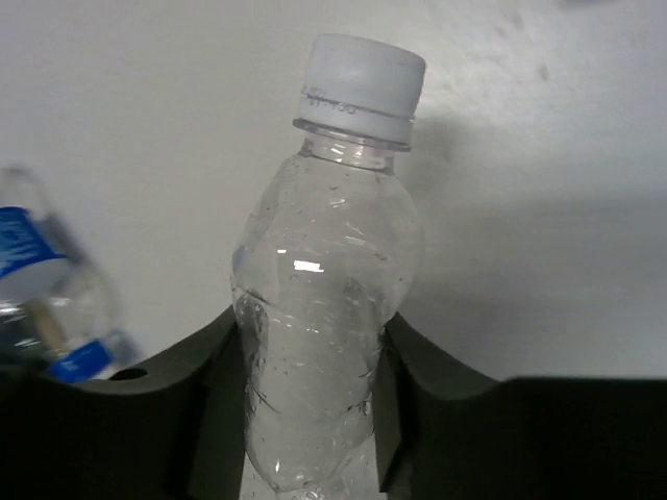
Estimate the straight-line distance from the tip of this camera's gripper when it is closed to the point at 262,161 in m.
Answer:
0.101

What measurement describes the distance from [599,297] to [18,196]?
0.371 meters

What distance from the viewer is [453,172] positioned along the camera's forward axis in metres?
0.185

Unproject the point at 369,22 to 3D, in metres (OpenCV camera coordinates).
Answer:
(0.016, -0.107, 0.185)

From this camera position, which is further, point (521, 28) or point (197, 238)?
point (197, 238)

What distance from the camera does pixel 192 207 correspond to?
241mm

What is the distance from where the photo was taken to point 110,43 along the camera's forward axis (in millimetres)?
239

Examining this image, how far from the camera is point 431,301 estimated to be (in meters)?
0.200

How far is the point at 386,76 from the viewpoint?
0.309 feet

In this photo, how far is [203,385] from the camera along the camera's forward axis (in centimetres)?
8.4

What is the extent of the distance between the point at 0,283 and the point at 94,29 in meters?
0.159

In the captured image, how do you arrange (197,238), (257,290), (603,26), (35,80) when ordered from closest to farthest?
1. (257,290)
2. (603,26)
3. (197,238)
4. (35,80)

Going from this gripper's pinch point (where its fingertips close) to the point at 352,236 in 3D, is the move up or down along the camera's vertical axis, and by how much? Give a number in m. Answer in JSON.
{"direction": "up", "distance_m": 0.021}

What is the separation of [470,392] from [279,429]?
6.3 centimetres

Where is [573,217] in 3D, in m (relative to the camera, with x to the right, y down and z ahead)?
(0.102, -0.017, 0.171)

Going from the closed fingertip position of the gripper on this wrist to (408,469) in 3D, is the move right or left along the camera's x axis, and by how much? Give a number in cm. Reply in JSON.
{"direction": "right", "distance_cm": 2.0}

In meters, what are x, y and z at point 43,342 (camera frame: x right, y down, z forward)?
(-0.180, 0.053, 0.249)

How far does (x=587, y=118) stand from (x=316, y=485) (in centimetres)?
16.9

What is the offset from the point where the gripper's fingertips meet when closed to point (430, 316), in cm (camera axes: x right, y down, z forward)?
(5.4, 1.3, 5.3)

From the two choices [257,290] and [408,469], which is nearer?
[408,469]

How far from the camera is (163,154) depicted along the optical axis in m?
0.241

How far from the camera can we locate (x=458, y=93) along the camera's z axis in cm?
17.8

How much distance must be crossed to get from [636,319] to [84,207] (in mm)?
318

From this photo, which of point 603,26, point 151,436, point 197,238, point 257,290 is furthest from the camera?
point 197,238

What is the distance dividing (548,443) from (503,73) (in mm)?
174

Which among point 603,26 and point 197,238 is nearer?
point 603,26

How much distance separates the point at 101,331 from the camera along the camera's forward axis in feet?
0.957
